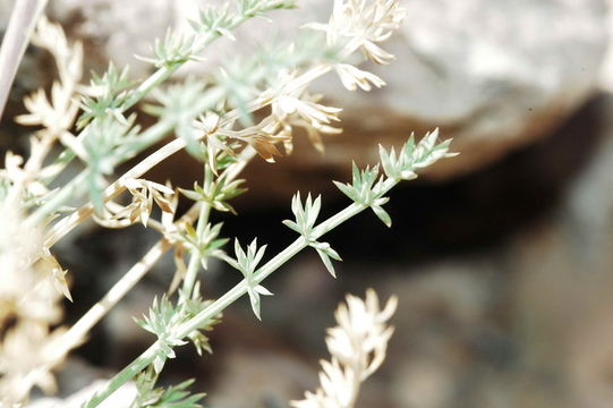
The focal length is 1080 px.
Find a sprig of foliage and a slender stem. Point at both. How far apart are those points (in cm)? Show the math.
Sprig of foliage: at (307, 228), depth ≈ 19.2 cm
Slender stem: at (164, 155), depth ≈ 18.9 cm
Gap in the image plane ≈ 2.8 cm
Depth gap = 19.2 - 18.9 = 0.3 cm
Total distance = √(gap in the image plane² + depth gap²) = √(2.8² + 0.3²) = 2.8 cm
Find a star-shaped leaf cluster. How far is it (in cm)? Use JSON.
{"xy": [249, 270], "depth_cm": 19.4}
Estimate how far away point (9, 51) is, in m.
0.17
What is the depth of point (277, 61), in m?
0.15
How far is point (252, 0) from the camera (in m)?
0.19
